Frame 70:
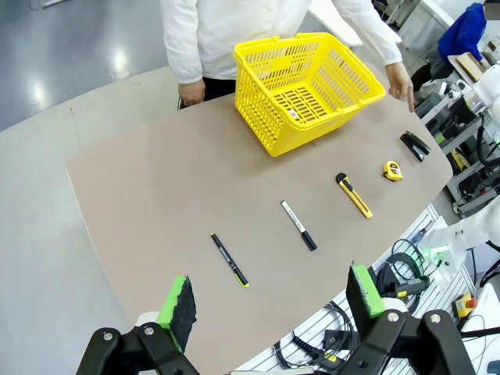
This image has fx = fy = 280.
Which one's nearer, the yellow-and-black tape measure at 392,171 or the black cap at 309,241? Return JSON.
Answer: {"estimate": "black cap"}
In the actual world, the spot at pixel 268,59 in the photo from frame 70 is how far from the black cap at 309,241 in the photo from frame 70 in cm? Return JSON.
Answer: {"estimate_cm": 46.1}
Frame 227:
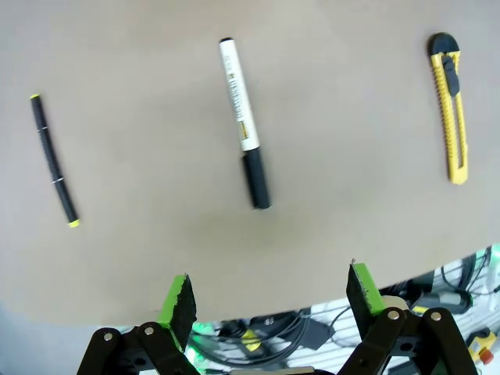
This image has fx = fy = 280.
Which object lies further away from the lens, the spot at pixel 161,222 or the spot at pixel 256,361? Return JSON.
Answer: {"estimate": "spot at pixel 256,361"}
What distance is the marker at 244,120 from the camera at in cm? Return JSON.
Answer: {"estimate_cm": 21.5}
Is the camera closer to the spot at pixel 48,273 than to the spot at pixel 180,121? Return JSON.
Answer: {"estimate": false}
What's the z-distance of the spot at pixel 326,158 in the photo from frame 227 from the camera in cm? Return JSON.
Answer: {"estimate_cm": 22.8}
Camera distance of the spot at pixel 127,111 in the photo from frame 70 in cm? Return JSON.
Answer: {"estimate_cm": 170.0}
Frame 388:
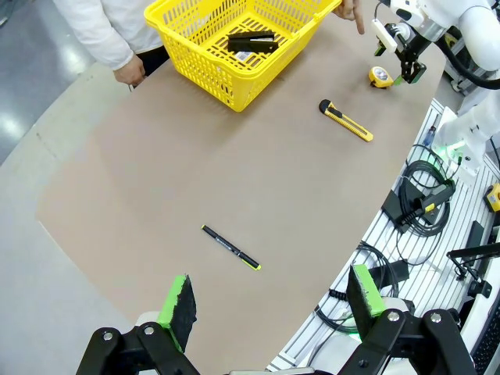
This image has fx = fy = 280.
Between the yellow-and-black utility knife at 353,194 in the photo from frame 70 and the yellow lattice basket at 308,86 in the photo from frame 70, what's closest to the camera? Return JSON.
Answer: {"estimate": "yellow-and-black utility knife"}
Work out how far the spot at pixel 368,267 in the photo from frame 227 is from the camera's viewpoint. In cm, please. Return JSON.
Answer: {"estimate_cm": 26.2}
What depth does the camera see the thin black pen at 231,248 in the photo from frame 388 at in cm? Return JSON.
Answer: {"estimate_cm": 51.8}
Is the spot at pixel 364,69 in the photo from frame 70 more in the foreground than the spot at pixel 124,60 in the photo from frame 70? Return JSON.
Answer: {"estimate": true}
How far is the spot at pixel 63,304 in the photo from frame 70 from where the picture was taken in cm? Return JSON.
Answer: {"estimate_cm": 113.4}
